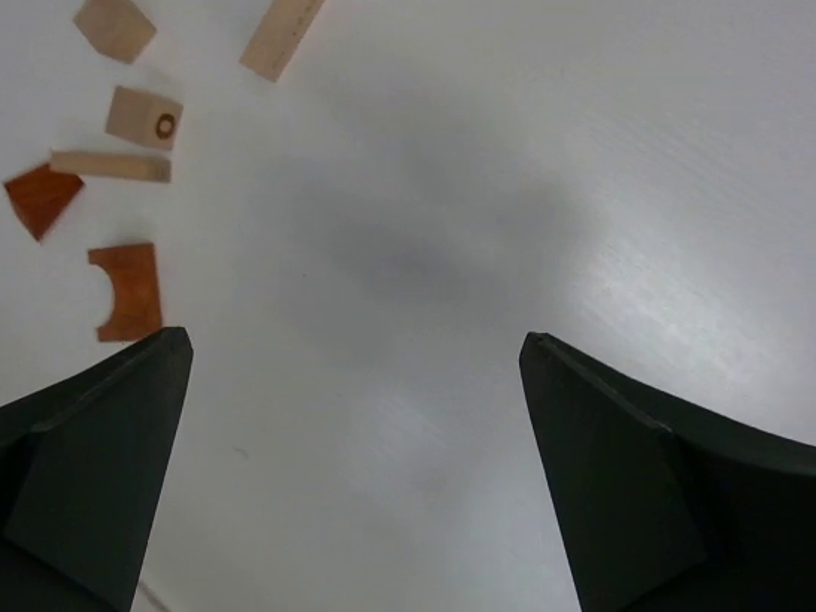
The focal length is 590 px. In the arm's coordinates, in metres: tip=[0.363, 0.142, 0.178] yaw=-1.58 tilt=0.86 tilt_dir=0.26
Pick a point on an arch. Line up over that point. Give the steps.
Arch: pixel (127, 291)
Going straight down, the gripper lands at: (453, 287)
Offset right in the picture ≈ -0.209 m
Offset up in the picture ≈ -0.005 m
Picture right, in the arm's axes = (cos(yaw), sin(yaw)) = (cos(-1.58), sin(-1.58)) = (-0.009, -1.000)
Picture up, in the arm's axes = (-sin(yaw), cos(yaw)) = (1.000, -0.009)
Move = offset right × picture right + offset up × picture up = -0.209 × (-0.009, -1.000) + (-0.005) × (1.000, -0.009) = (-0.003, 0.209) m
Goal = tip + move = (0.363, 0.142) + (-0.003, 0.209) = (0.360, 0.351) m
Length of the move = √((-0.003)² + 0.209²) = 0.209 m
Lined up before moving (within 0.02 m)? 0.209 ≥ 0.02, so no
